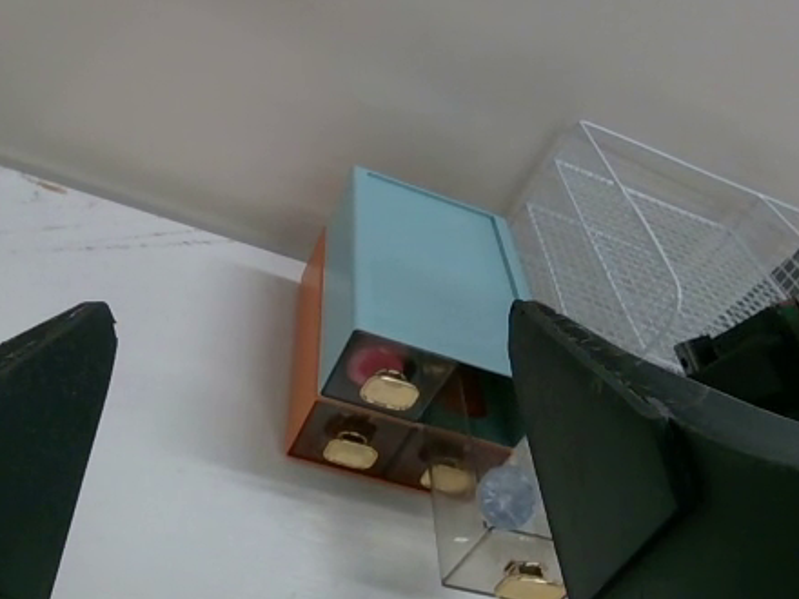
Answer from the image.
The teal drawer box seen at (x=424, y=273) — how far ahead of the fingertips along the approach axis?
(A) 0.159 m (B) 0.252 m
B
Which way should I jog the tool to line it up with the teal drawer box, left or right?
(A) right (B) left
A
